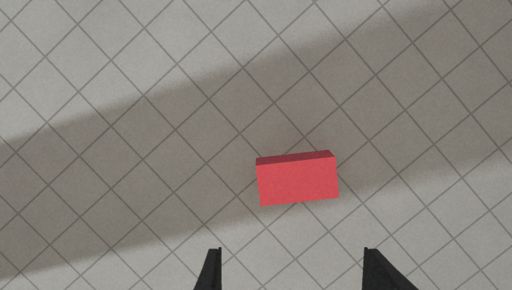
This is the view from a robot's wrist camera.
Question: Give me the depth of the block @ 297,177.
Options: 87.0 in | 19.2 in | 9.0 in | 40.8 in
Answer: 9.0 in

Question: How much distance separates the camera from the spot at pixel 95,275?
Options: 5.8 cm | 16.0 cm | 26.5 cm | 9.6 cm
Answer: 26.5 cm

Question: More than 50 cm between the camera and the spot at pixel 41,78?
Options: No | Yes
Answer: No

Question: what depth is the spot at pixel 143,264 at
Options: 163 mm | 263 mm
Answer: 263 mm

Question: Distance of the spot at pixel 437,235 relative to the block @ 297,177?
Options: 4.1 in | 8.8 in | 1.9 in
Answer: 4.1 in

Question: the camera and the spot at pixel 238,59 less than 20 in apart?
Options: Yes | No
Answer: Yes

